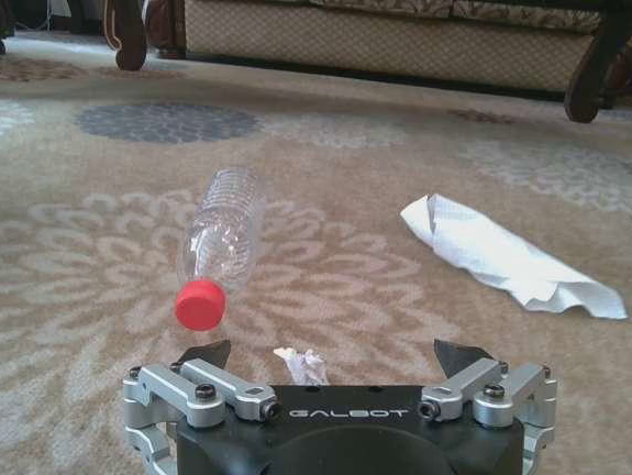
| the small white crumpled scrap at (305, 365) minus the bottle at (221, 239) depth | -55 millimetres |
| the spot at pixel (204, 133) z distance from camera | 815 millimetres |
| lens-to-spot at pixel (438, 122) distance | 1127 millimetres |
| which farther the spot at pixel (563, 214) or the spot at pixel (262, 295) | the spot at pixel (563, 214) |
